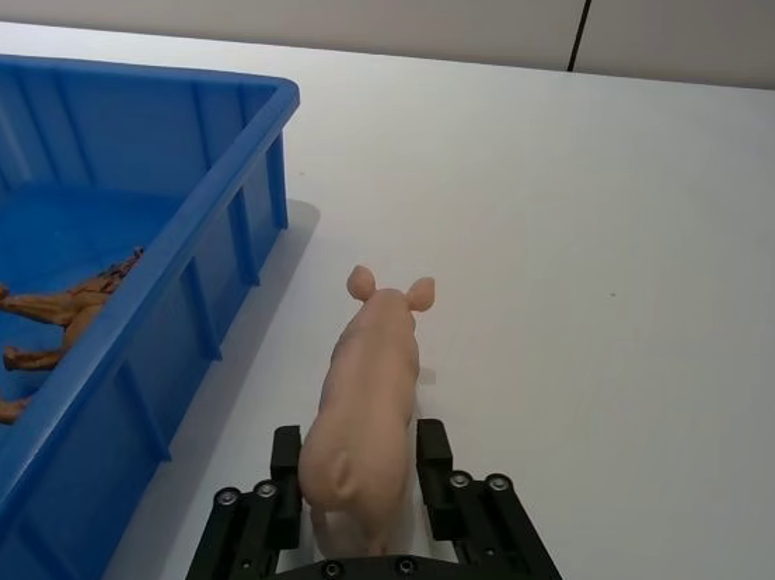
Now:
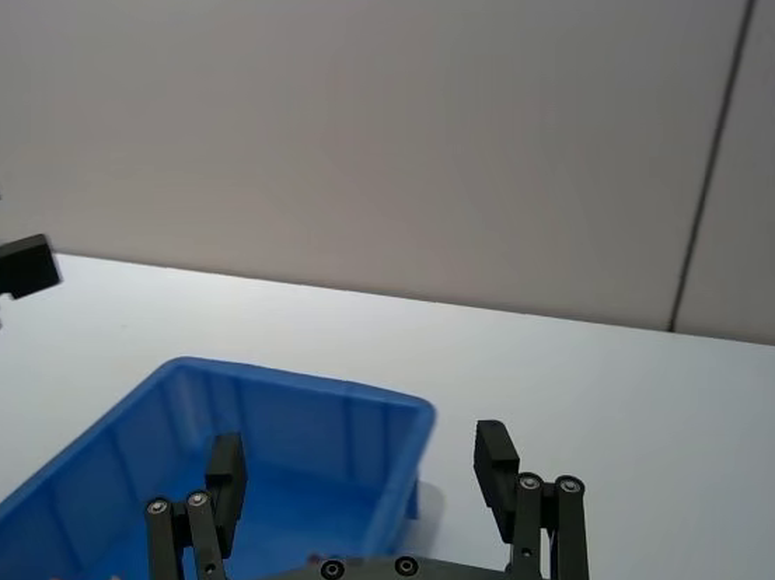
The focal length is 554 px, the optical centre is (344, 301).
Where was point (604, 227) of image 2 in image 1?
out of view
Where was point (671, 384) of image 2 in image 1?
[565, 114]
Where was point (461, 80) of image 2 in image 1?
out of view
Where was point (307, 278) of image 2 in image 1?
[172, 28]
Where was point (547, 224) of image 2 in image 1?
out of view
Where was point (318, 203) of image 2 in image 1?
out of view
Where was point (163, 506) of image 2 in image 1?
on the gripper
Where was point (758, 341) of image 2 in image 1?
[653, 79]
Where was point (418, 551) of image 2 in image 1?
[286, 256]
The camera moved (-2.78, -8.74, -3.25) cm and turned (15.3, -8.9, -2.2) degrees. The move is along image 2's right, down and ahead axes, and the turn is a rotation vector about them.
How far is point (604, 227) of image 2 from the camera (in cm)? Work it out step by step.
In image 1: out of view, so can't triangulate
Depth by eye ≈ 48.2 cm
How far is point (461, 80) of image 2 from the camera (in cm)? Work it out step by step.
In image 1: out of view, so can't triangulate
Depth by eye ≈ 47.1 cm
